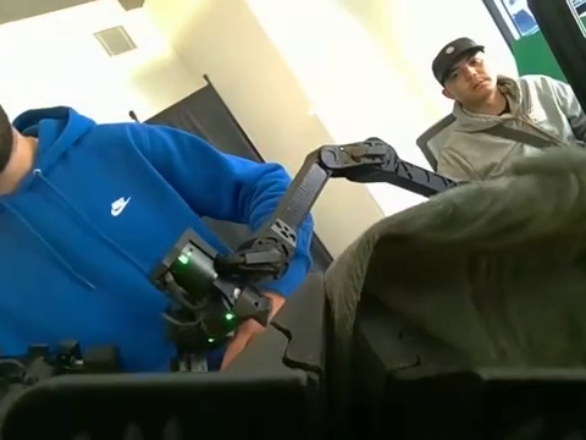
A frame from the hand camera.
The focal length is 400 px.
Input: Tell me the distance from the viewpoint to the blue hoodie at (79, 245). In millimeters, please.
Output: 696 millimeters.
Input: If I'm looking through this camera, how far away is the hat at (507, 281) (millimeters)?
Output: 112 millimeters.
Input: camera to the surface at (98, 34) distance pls
In millimeters, please.
Output: 2980 millimeters.
Input: Find the distance between the surface at (264, 356) and the camera. In millimeters, please.
Output: 62 millimeters.
